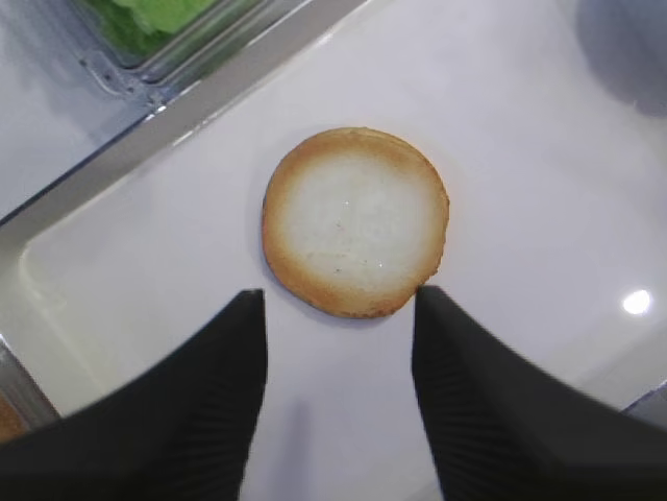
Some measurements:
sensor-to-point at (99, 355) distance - 27.6 cm
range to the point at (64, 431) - 6.3 cm
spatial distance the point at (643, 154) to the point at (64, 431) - 29.6 cm
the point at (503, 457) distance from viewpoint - 6.4 cm
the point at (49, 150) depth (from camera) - 27.6 cm
